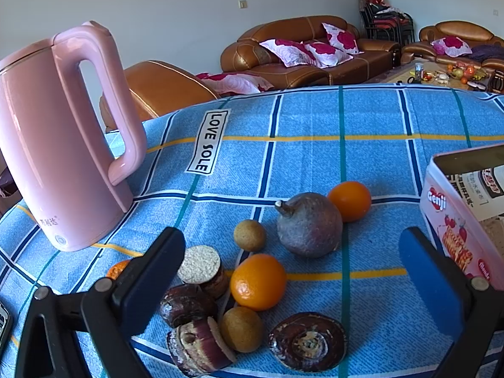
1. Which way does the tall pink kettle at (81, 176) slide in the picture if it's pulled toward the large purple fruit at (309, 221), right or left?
right
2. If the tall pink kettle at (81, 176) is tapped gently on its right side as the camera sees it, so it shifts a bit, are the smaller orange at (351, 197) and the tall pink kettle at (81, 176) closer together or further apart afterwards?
further apart
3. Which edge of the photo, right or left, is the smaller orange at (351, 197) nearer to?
right
